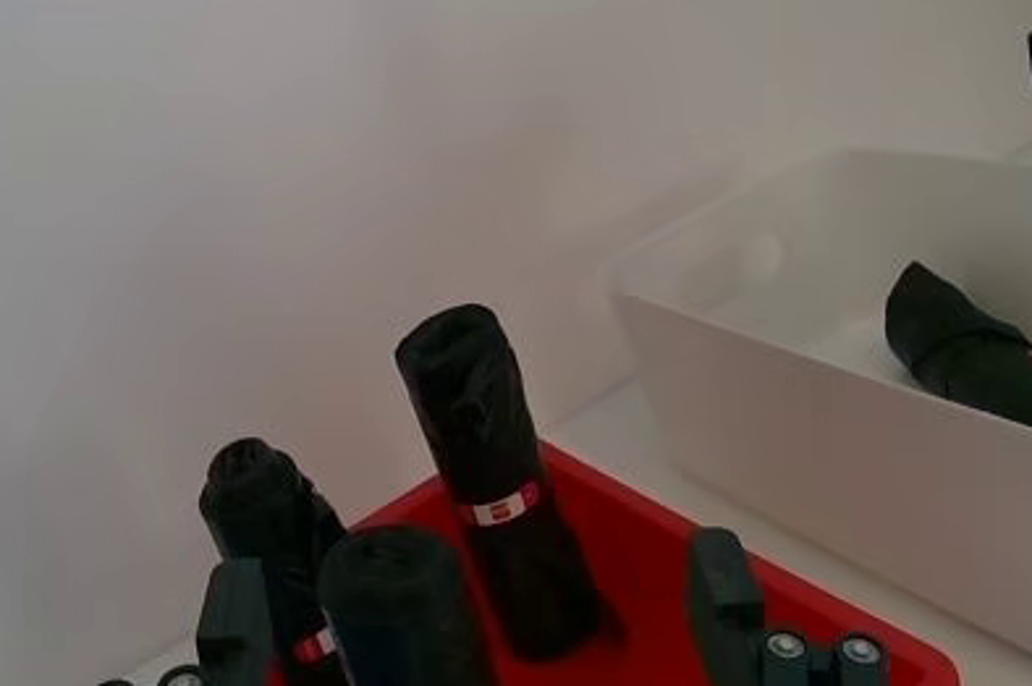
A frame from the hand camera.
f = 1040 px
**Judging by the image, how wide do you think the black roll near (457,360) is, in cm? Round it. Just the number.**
4

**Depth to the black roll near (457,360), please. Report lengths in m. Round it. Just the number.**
0.39

